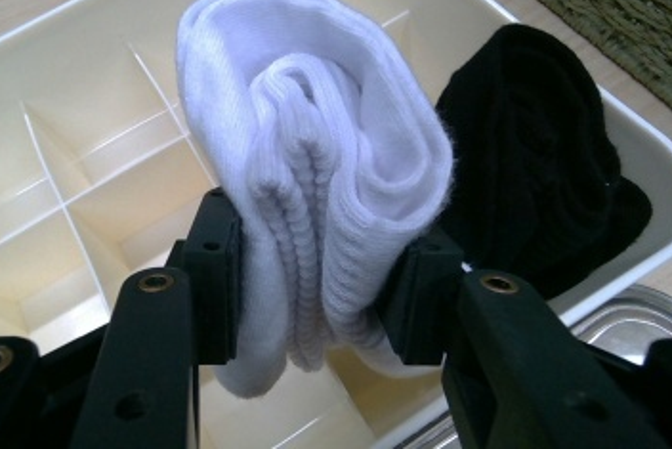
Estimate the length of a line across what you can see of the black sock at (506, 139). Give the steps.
Real size ≈ 7.2 cm
Endpoints: (457, 71), (598, 264)
Size in the image = √((598 - 457)² + (264 - 71)²) = 239 px
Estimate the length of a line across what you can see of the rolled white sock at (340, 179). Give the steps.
Real size ≈ 4.8 cm
Endpoints: (227, 195), (452, 165)
Size in the image = √((452 - 227)² + (195 - 165)²) = 227 px
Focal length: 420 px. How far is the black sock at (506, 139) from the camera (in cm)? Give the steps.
Depth = focal length · real size / size in the image = 420 · 7.2 / 239 = 12.7 cm
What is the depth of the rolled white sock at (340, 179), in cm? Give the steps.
Depth = focal length · real size / size in the image = 420 · 4.8 / 227 = 8.9 cm
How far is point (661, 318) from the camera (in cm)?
17.1
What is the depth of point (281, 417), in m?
0.172
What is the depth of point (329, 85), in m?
0.092
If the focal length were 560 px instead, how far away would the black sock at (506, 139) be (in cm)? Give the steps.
Depth = focal length · real size / size in the image = 560 · 7.2 / 239 = 16.9 cm
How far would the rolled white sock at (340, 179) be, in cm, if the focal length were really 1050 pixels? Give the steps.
Depth = focal length · real size / size in the image = 1050 · 4.8 / 227 = 22.2 cm
